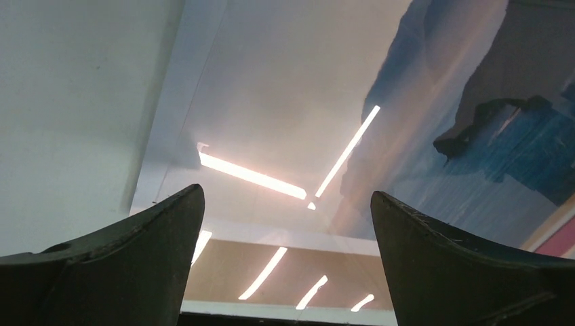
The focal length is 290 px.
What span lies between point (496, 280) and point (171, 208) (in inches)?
4.21

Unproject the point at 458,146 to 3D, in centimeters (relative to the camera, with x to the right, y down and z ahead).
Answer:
(12.3, -1.3, 21.0)

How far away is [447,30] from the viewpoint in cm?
16.0

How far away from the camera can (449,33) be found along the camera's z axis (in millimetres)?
161

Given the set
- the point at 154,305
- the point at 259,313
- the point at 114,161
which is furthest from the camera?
the point at 259,313

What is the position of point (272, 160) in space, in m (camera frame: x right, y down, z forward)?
(-0.010, -0.002, 0.173)

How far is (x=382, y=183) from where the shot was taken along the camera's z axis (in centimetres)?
20.8

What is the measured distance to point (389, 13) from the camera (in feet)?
0.480

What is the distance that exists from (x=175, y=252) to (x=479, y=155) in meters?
0.223

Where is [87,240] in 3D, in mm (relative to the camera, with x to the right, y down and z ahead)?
(-60, 23, 86)

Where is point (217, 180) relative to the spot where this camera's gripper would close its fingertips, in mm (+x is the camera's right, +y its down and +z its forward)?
(-40, -8, 21)

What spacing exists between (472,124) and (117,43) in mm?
218

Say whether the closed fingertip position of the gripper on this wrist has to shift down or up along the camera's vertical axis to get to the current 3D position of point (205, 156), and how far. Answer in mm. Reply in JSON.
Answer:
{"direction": "up", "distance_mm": 22}

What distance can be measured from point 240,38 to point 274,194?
95mm

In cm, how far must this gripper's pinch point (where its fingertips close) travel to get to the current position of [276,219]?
5.4

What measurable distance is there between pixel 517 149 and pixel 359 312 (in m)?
0.209

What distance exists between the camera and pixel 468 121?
20.0 centimetres

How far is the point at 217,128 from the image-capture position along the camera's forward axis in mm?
154

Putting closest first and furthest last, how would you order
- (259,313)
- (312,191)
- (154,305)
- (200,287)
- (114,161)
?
(154,305) → (114,161) → (312,191) → (200,287) → (259,313)

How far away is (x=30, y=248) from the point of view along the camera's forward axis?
6.36 inches

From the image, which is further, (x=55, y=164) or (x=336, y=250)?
(x=336, y=250)

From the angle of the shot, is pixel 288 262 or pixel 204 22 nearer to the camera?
pixel 204 22

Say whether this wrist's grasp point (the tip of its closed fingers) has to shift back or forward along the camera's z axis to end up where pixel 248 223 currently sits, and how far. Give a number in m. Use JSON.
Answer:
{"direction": "forward", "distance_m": 0.045}

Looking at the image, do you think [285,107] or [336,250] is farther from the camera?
[336,250]

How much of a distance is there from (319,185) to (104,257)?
13.9 centimetres

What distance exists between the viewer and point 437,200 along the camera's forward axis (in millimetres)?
237

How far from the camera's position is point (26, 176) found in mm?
141
